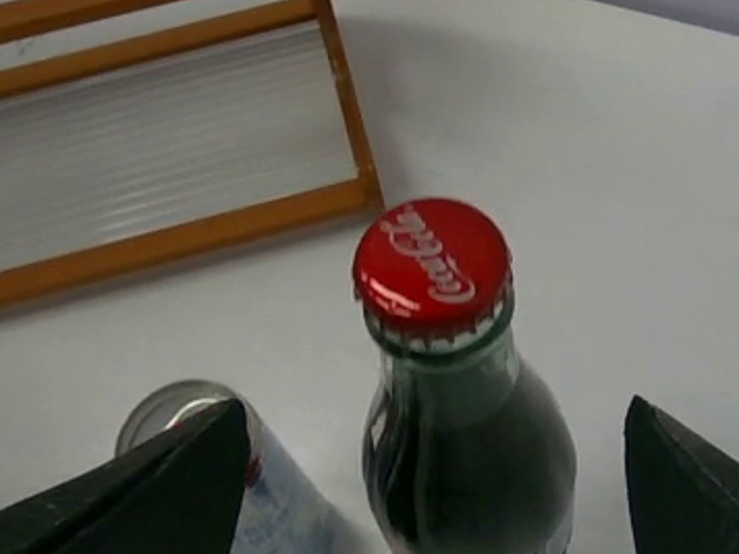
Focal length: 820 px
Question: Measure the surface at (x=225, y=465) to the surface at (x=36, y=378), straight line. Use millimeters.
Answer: 374 mm.

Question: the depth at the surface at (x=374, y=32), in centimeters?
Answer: 58.2 cm.

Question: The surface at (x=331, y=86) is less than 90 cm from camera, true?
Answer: Yes.

